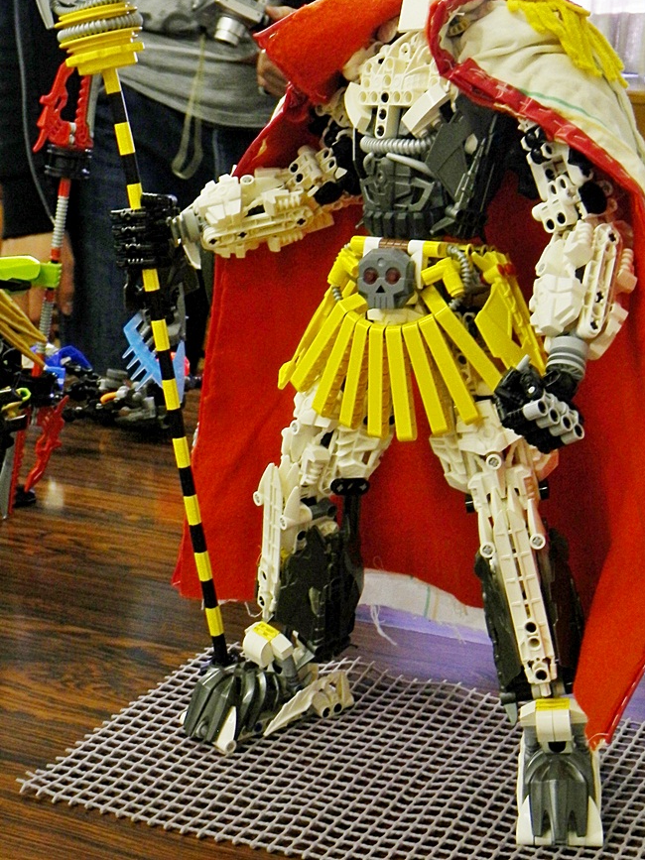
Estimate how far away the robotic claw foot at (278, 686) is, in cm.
77.5
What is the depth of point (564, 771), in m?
0.678
